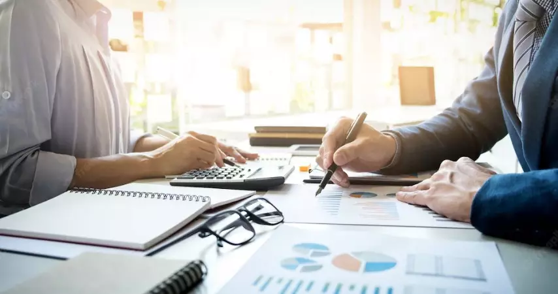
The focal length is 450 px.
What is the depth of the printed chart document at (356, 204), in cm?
74.7
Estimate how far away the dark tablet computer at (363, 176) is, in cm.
97.3
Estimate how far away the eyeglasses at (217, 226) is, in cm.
62.3
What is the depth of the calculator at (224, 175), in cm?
90.5
